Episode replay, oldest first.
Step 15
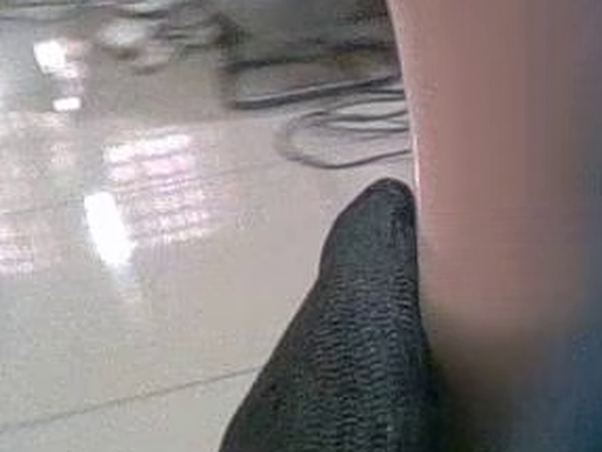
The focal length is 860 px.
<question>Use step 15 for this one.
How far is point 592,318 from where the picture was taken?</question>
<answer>roughly 6.0 cm</answer>
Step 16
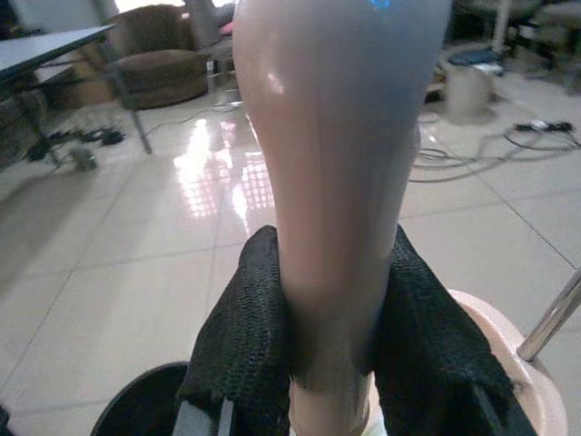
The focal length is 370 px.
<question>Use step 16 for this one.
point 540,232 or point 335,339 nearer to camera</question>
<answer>point 335,339</answer>
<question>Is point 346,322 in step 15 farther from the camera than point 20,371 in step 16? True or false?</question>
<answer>false</answer>
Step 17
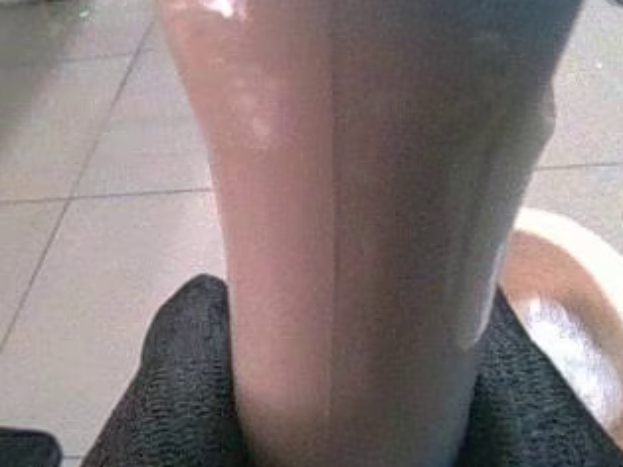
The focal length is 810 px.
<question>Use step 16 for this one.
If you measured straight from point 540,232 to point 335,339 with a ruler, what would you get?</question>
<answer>roughly 127.7 cm</answer>
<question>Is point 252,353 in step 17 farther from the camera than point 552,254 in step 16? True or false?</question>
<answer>false</answer>
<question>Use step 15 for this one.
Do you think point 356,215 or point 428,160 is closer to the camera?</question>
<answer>point 428,160</answer>
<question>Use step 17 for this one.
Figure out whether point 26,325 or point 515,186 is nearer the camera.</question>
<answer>point 515,186</answer>
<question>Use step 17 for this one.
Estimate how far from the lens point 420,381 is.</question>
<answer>roughly 6.0 cm</answer>
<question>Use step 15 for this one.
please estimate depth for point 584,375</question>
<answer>roughly 6.3 cm</answer>
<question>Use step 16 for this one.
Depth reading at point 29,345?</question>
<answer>roughly 103.2 cm</answer>
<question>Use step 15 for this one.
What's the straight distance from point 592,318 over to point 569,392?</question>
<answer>roughly 0.7 cm</answer>
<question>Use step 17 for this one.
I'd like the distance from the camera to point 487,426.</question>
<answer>roughly 7.0 cm</answer>
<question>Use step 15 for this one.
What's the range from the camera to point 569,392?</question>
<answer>roughly 6.4 cm</answer>
